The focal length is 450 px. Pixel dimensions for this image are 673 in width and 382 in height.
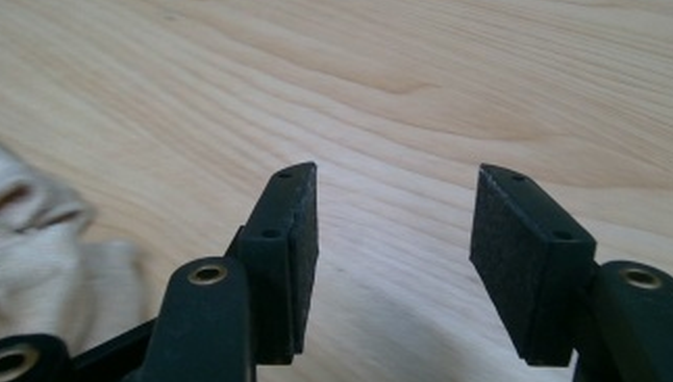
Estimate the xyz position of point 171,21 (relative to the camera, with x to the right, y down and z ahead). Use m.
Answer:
(-0.082, -0.085, 0.230)

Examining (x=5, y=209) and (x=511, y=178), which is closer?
(x=511, y=178)

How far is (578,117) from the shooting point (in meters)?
0.17

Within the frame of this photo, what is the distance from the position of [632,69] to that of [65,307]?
224mm

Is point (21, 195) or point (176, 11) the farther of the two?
point (176, 11)

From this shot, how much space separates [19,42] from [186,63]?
0.09m

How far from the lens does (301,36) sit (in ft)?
0.70

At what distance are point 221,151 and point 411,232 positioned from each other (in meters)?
0.08

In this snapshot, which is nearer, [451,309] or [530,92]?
[451,309]

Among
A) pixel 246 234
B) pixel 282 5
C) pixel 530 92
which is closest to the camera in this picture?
pixel 246 234

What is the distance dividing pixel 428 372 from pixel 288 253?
0.216 feet

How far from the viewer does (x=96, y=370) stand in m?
0.07

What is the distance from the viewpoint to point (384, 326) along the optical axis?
0.416 feet

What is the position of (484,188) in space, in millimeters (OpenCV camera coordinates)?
(32, 0, 96)

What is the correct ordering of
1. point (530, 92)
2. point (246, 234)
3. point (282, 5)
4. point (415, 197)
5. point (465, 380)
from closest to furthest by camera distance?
point (246, 234)
point (465, 380)
point (415, 197)
point (530, 92)
point (282, 5)

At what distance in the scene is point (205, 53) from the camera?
0.21 m

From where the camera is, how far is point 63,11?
246mm

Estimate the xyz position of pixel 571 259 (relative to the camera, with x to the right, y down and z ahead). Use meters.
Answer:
(0.037, 0.011, 0.069)

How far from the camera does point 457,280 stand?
0.13m

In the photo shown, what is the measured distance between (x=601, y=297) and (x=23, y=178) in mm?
182

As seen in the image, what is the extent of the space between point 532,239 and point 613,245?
8.1 cm

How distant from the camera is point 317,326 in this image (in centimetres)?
12.9

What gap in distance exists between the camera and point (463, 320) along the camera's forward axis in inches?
4.94
